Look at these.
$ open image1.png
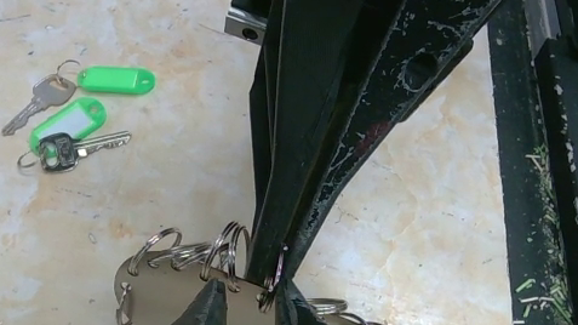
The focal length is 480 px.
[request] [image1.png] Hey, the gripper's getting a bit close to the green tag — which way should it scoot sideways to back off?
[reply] right
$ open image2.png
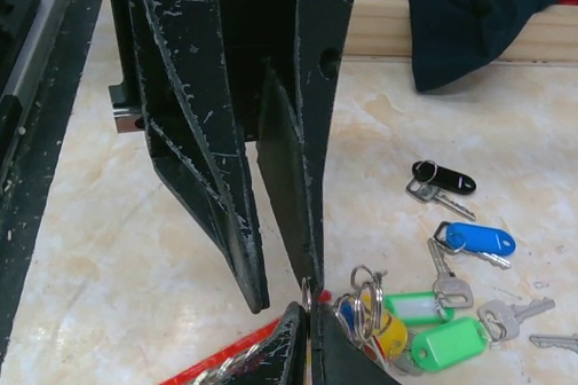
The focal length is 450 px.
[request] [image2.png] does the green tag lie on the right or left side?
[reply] right
